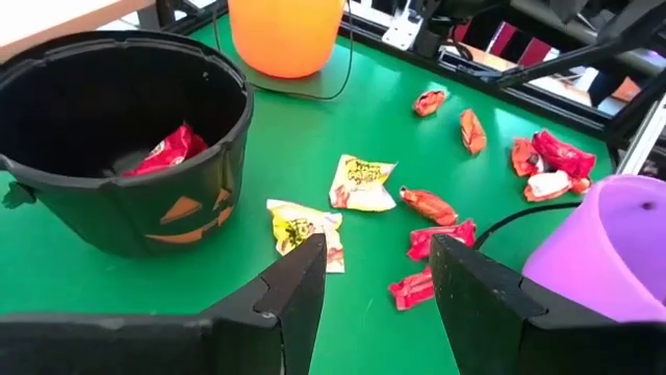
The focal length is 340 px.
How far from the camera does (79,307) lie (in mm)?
266

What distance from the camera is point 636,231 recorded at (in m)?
0.333

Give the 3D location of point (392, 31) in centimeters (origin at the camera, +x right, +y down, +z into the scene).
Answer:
(11.0, -30.8, 64.8)

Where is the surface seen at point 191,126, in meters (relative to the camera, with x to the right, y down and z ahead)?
(-0.148, -0.066, 0.346)

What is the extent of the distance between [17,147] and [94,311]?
0.135 meters

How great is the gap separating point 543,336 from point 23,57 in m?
0.349

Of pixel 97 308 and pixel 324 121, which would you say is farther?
pixel 324 121

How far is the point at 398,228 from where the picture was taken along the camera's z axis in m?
0.379

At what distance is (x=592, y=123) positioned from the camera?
59.2 cm

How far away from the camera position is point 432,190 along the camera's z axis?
0.427 m

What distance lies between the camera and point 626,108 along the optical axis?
0.549m

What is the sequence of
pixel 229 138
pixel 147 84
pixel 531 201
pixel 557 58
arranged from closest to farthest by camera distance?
pixel 229 138 → pixel 147 84 → pixel 531 201 → pixel 557 58

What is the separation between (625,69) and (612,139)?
26.6 cm

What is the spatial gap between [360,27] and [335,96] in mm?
242

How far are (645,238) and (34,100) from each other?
559mm

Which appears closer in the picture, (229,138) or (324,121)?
(229,138)

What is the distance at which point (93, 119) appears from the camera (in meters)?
0.307

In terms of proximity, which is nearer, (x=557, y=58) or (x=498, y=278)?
(x=498, y=278)

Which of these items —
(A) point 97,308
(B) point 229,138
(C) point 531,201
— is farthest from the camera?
(C) point 531,201

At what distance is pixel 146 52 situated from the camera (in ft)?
0.981

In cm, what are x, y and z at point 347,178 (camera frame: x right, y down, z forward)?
(1.3, -1.4, 39.2)

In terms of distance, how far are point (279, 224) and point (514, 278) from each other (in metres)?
0.280

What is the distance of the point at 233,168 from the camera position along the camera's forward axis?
0.263m
